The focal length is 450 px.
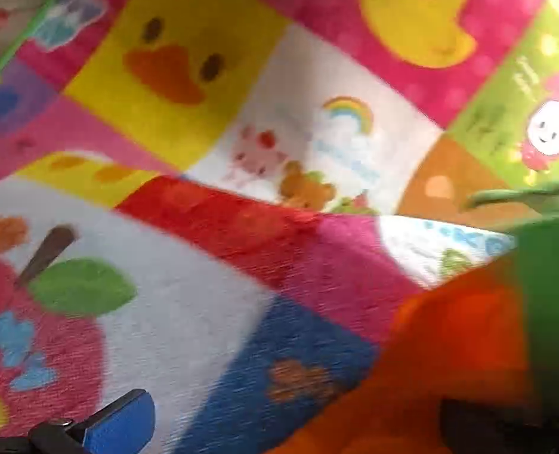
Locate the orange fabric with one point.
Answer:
(444, 347)

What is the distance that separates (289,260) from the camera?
196 millimetres

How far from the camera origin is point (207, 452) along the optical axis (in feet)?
0.446

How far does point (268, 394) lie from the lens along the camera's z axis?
0.155m

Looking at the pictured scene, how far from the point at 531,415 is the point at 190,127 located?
40.8cm

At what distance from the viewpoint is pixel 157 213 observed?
8.30 inches

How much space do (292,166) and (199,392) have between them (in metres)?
0.298

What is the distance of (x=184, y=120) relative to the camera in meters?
0.439

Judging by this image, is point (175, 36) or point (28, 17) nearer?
point (175, 36)

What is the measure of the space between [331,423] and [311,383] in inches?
0.74

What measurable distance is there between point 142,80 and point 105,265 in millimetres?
320

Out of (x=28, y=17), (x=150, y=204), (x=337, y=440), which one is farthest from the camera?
(x=28, y=17)

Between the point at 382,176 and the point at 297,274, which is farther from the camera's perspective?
the point at 382,176

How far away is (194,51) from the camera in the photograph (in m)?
0.429

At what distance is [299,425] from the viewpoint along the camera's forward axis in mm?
147

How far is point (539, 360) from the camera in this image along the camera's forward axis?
0.277 ft

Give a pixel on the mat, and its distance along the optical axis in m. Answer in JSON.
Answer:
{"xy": [187, 90], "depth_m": 0.439}

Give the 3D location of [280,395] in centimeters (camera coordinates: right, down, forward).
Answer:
(0.0, 6.1, 15.5)

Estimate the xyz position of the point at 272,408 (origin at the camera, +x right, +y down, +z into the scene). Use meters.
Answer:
(-0.003, 0.065, 0.151)
